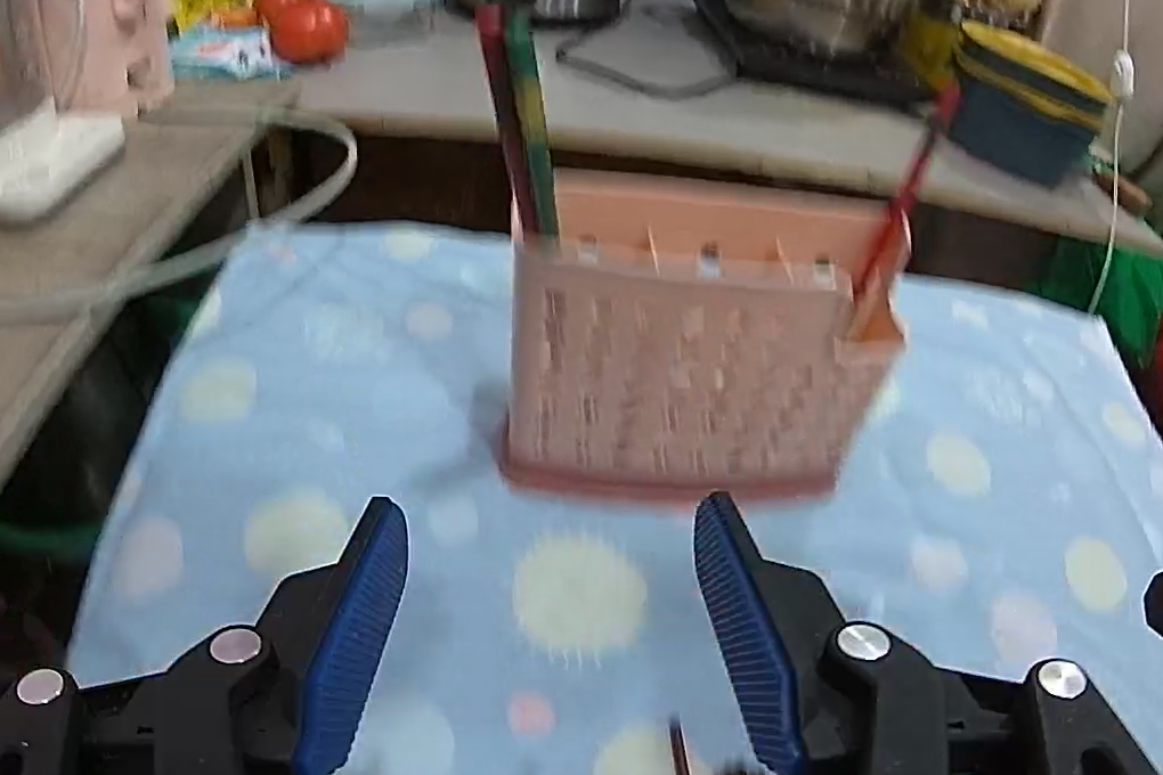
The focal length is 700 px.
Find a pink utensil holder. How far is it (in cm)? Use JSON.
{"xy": [694, 349], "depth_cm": 28.7}
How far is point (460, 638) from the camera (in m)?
0.284
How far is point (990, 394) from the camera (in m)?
0.429
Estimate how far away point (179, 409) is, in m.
0.370
